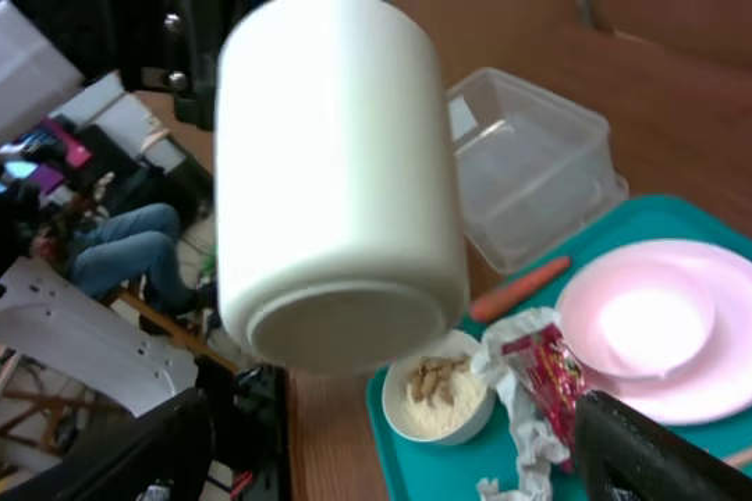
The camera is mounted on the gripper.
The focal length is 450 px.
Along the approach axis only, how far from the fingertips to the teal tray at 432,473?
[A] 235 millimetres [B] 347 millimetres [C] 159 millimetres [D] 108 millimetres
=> A
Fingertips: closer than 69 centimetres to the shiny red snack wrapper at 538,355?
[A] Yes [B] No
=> A
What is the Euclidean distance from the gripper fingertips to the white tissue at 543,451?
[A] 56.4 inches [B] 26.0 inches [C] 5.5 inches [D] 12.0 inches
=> D
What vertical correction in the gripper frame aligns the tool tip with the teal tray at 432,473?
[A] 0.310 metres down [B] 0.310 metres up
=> A
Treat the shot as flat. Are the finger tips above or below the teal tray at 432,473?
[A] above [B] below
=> A
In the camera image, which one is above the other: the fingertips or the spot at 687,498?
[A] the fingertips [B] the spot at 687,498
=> A
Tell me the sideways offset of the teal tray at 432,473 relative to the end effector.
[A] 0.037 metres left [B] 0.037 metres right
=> B
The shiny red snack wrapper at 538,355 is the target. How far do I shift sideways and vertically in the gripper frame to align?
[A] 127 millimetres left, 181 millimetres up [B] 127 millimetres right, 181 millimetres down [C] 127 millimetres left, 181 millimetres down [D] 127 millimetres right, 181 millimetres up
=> B
